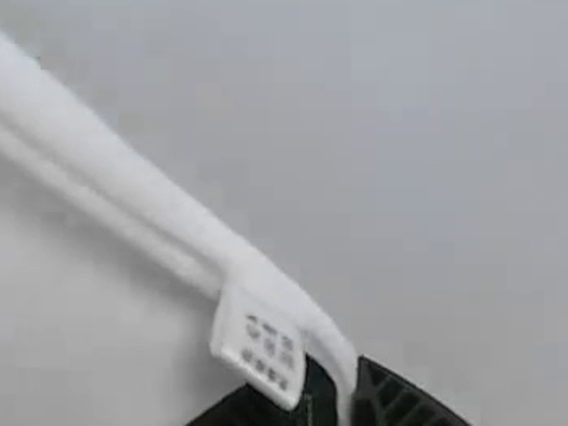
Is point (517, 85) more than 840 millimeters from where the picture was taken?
No.
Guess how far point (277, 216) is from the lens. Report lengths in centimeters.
The depth is 61.7 centimeters.
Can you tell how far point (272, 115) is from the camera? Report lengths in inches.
Close to 22.0 inches.
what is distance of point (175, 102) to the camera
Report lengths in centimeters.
About 56.3 centimeters from the camera.
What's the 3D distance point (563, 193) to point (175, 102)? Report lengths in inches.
They're about 11.8 inches apart.
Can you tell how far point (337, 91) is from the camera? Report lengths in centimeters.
Depth: 53.8 centimeters.
